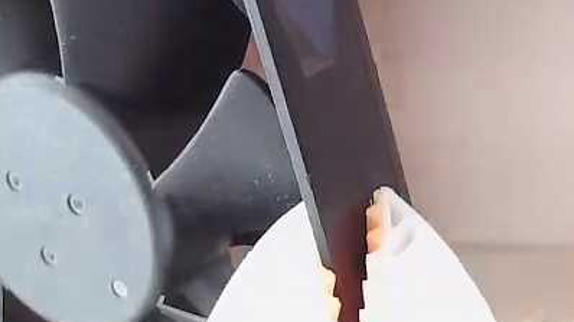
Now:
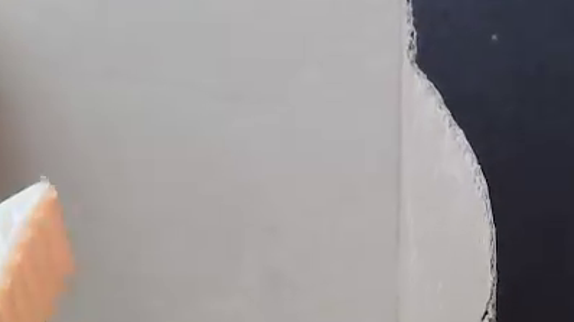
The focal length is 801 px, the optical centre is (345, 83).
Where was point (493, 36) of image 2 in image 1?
out of view
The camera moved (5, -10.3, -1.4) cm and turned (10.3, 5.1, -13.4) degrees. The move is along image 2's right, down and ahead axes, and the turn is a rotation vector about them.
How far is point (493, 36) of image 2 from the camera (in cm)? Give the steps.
Match in image 1: out of view, so can't triangulate
Estimated depth: about 30.9 cm
